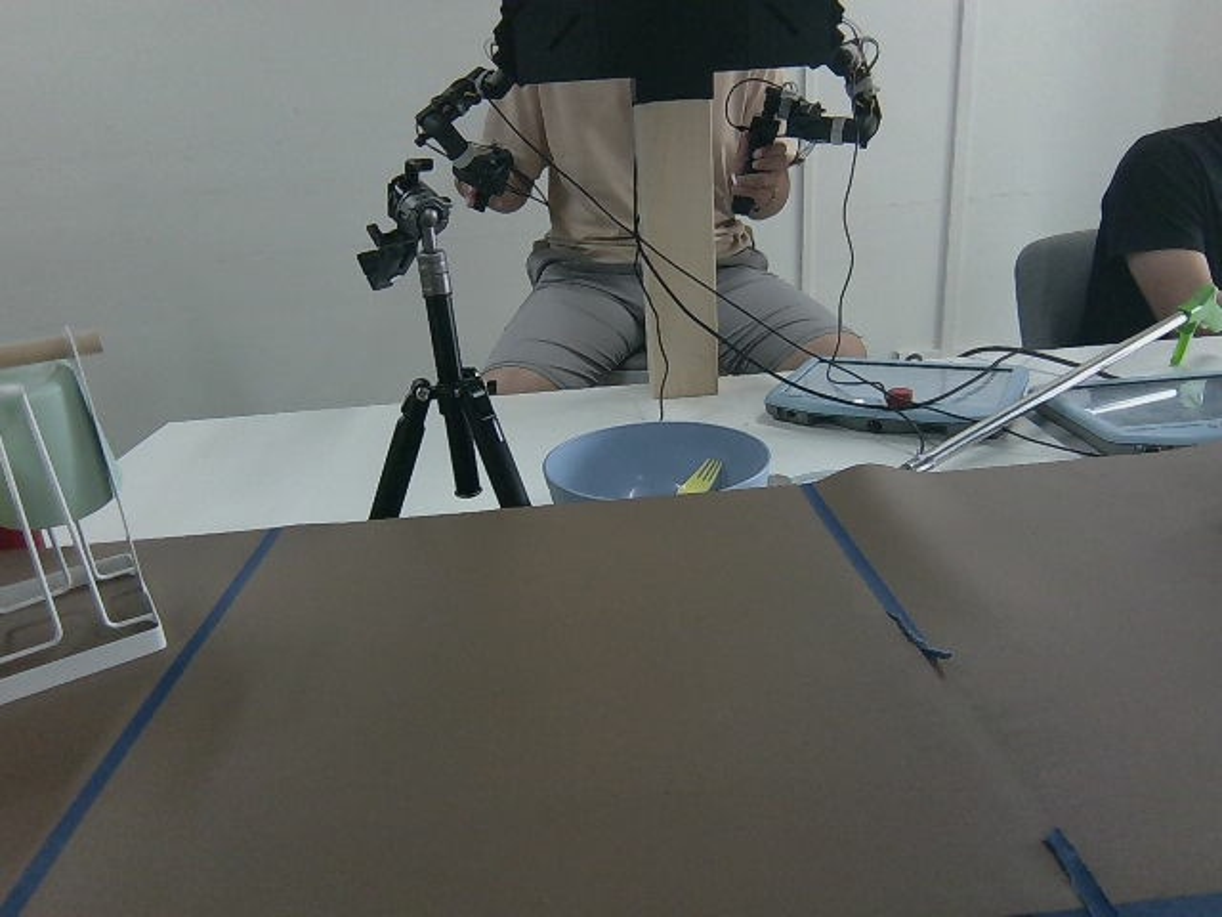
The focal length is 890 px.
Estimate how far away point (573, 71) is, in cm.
110.7
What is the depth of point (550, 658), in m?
0.475
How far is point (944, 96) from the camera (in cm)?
239.9
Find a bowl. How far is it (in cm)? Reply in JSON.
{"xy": [634, 459], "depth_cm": 83.8}
